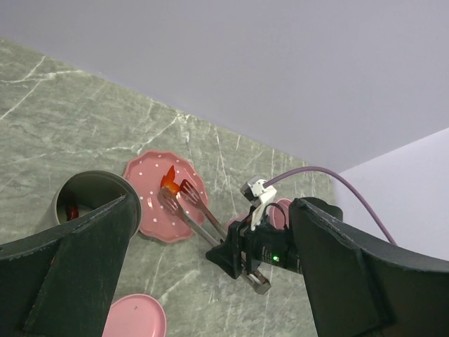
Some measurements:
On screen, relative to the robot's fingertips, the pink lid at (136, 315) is lower.
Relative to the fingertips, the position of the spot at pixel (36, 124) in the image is higher.
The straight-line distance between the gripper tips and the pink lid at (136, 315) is 15.4 inches.
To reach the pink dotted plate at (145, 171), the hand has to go left.
